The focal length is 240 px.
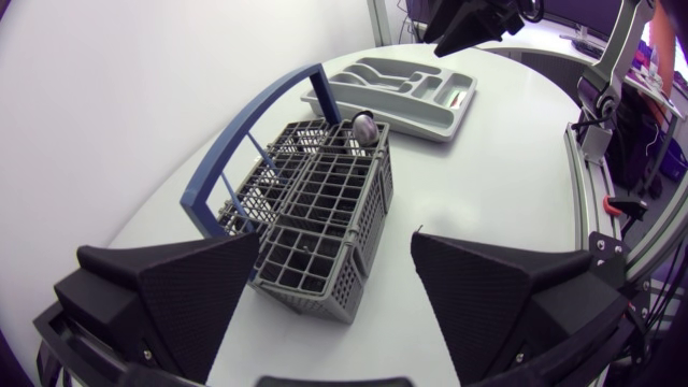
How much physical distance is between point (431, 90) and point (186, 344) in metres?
0.619

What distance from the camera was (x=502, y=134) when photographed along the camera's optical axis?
38.9cm

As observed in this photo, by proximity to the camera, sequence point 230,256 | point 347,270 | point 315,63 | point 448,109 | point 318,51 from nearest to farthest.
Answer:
point 230,256
point 347,270
point 315,63
point 448,109
point 318,51

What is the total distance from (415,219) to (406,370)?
0.198 meters

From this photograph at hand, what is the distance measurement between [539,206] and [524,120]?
23.8 centimetres

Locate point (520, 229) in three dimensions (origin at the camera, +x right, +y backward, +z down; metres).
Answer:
(0.255, -0.256, 0.074)

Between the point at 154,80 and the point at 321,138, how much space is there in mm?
539

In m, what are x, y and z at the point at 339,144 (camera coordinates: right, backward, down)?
(0.006, -0.286, -0.036)

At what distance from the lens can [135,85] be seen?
1.444ft

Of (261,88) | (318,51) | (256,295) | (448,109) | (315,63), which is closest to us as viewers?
(315,63)

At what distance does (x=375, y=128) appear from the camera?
25.3 centimetres

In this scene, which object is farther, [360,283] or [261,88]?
[261,88]

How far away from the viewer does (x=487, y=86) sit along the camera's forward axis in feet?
1.724

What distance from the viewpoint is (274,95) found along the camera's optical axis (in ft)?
0.616

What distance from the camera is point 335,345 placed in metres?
0.224

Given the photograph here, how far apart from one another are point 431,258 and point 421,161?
1.091ft

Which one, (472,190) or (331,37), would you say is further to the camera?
(331,37)

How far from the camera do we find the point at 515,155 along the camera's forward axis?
347mm

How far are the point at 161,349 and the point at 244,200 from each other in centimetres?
22.4

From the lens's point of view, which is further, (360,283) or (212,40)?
(212,40)

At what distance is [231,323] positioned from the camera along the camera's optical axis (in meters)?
0.263

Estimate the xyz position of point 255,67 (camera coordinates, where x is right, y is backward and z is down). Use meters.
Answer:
(-0.267, -0.743, -0.368)

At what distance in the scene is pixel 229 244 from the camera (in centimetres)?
8.0
